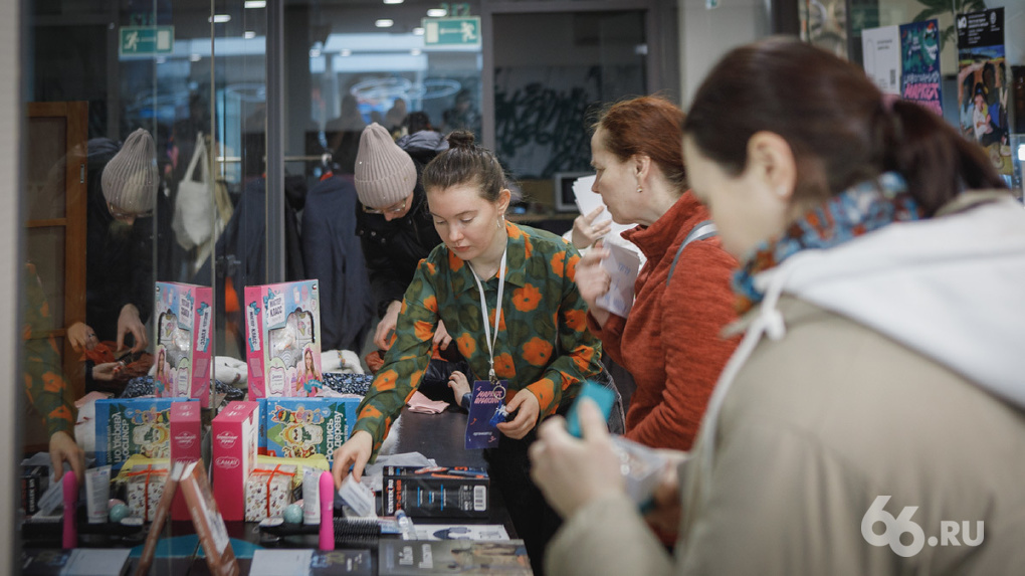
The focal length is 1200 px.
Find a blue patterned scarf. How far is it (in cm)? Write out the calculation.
Position in the image: (829, 227)
Edges: (733, 280), (905, 187)
Apparent span = sqrt((905 - 733)^2 + (280 - 187)^2) = 196 px
Actual span ≈ 19.0 cm
Distance from the camera = focal length * actual span / apparent span = 1200 * 19.0 / 196 = 116.3 cm
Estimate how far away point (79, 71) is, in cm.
132.9
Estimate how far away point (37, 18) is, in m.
1.252
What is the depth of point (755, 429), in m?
1.085
